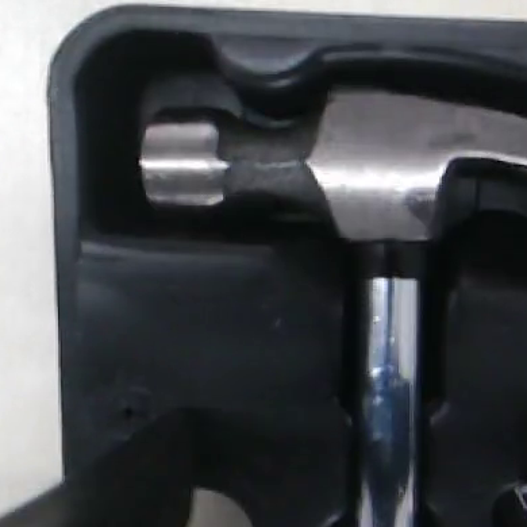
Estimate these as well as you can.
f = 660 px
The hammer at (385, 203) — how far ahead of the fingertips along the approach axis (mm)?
approx. 12 mm
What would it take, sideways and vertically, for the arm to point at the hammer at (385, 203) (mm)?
right 5 mm and up 49 mm
